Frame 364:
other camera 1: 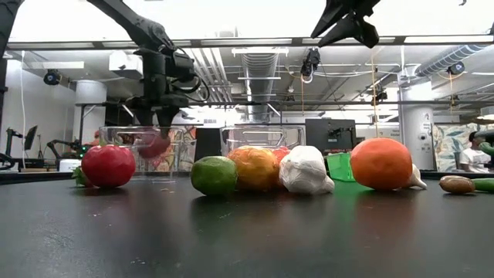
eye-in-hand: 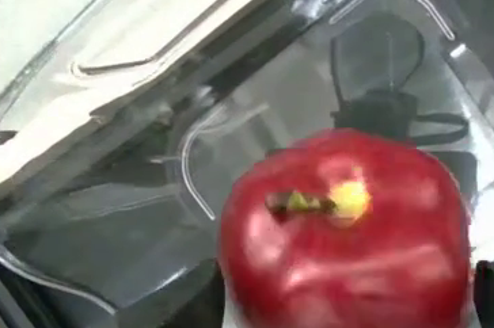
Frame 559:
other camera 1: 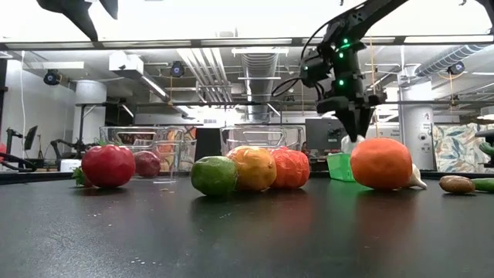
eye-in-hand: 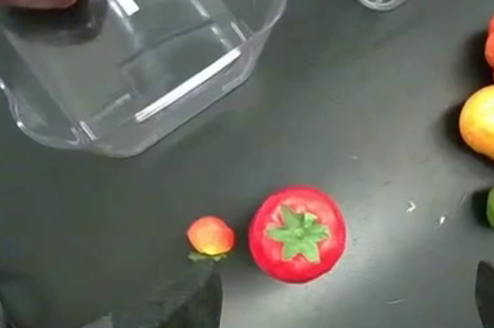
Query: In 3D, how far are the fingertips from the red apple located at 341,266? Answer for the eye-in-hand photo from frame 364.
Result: 0.7 in
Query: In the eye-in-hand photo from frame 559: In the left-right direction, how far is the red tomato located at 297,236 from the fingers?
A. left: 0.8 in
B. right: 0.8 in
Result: A.
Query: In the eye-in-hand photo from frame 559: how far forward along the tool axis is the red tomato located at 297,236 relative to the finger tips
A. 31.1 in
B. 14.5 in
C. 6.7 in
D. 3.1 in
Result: C.
